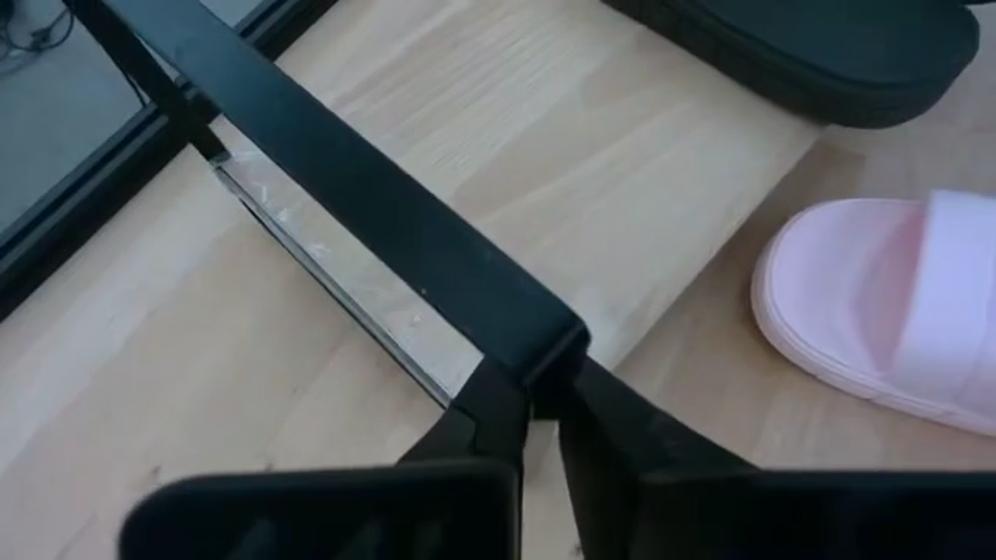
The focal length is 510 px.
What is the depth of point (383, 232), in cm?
8.4
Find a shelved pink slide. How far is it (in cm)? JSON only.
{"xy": [873, 297], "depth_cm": 22.0}
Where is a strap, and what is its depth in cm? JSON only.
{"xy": [945, 329], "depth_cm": 18.8}
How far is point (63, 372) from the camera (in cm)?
24.6
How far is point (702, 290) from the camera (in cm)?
24.9
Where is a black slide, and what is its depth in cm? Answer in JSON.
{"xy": [856, 61], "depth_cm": 21.9}
